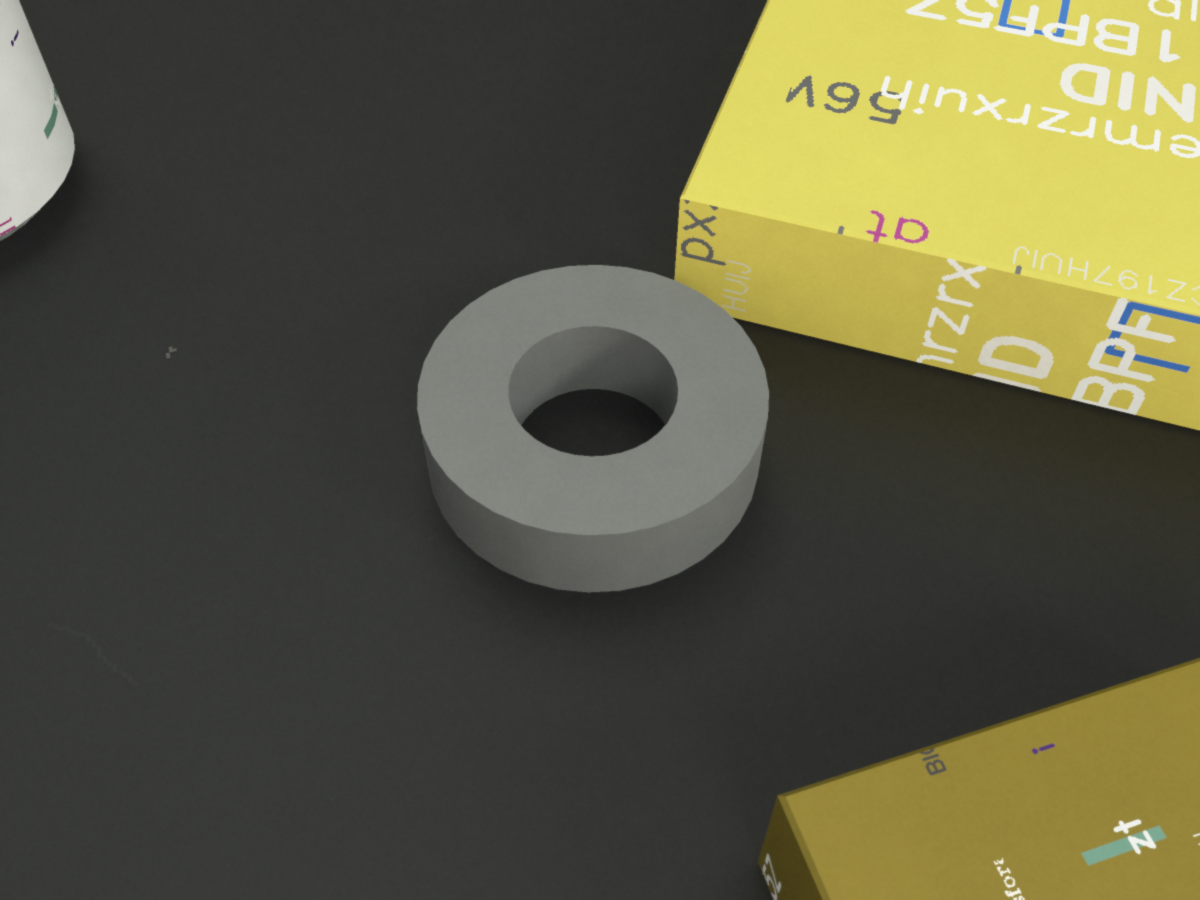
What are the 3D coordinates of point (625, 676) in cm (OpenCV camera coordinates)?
(0.4, 4.0, 22.1)

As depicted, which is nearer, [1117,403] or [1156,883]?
[1156,883]

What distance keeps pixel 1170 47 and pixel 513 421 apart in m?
0.174

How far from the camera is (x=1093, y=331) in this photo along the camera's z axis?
0.798 feet

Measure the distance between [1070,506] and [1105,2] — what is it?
12.7cm

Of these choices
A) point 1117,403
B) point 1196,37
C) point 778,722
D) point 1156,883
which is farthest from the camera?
point 1196,37

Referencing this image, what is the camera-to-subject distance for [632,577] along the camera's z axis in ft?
0.752

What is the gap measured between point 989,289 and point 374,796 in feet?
0.485

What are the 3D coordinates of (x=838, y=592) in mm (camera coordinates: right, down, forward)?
(44, 26, 232)

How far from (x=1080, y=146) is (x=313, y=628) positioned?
18.2 centimetres

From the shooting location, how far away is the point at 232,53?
33.1cm

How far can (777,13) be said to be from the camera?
0.289m

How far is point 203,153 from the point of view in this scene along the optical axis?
0.307m

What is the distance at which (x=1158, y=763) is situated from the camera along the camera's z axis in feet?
0.594

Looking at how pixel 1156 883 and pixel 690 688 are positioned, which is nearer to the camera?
pixel 1156 883

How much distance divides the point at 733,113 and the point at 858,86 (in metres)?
0.029

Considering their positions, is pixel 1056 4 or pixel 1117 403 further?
pixel 1056 4

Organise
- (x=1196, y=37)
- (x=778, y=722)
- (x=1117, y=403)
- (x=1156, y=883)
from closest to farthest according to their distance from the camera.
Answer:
(x=1156, y=883) < (x=778, y=722) < (x=1117, y=403) < (x=1196, y=37)

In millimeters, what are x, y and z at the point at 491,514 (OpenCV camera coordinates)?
(-19, 11, 221)

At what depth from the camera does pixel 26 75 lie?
27.2 centimetres

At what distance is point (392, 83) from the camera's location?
0.324m

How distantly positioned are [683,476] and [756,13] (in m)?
0.174

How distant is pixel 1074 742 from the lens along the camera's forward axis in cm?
18.3
